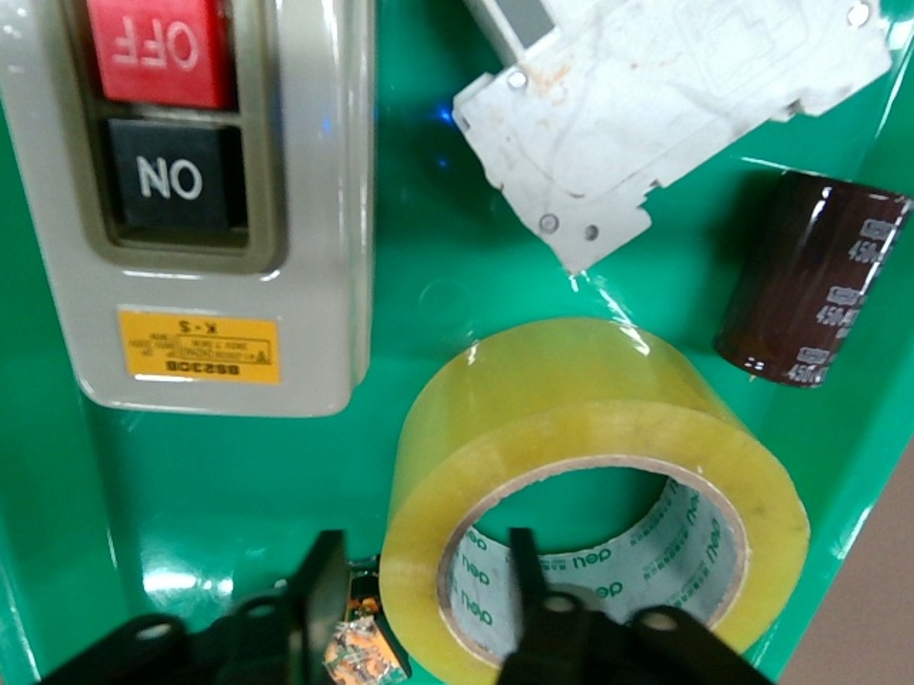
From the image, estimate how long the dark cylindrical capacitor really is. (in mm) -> Approx. 50 millimetres
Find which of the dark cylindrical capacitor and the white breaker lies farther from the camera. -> The dark cylindrical capacitor
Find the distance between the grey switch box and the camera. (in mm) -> Approx. 94 millimetres
